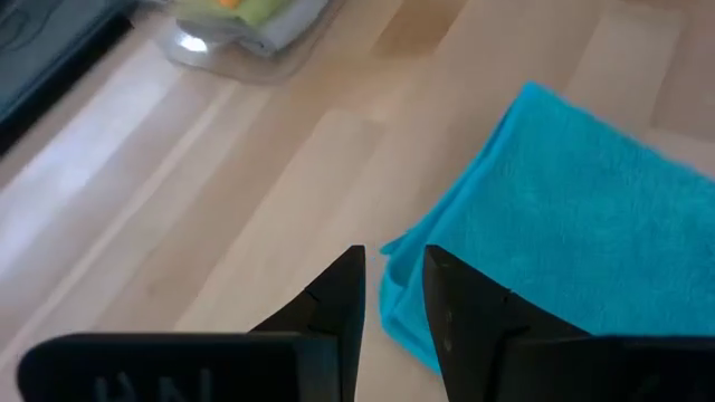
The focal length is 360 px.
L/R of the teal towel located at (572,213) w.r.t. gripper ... right
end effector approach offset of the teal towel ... 0.077 m
